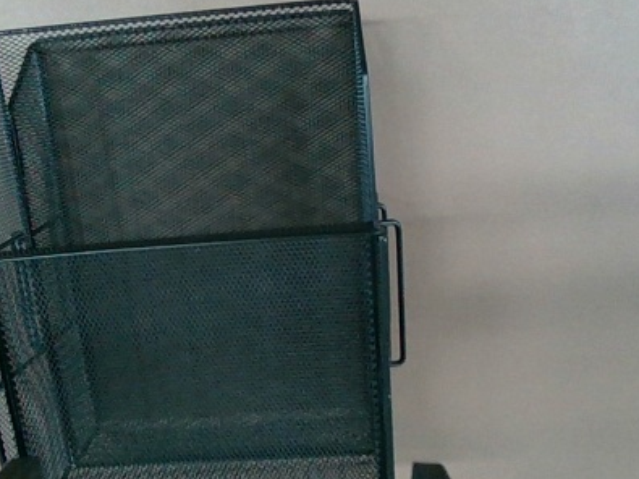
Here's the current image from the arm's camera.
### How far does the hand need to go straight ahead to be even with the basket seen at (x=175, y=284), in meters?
0.351

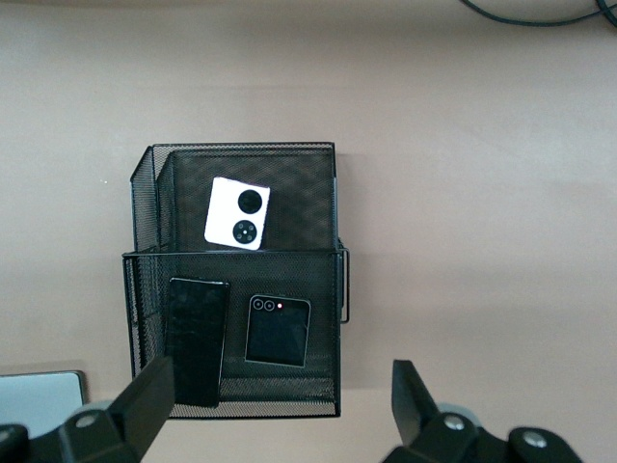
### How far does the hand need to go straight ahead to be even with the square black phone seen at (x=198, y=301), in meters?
0.277

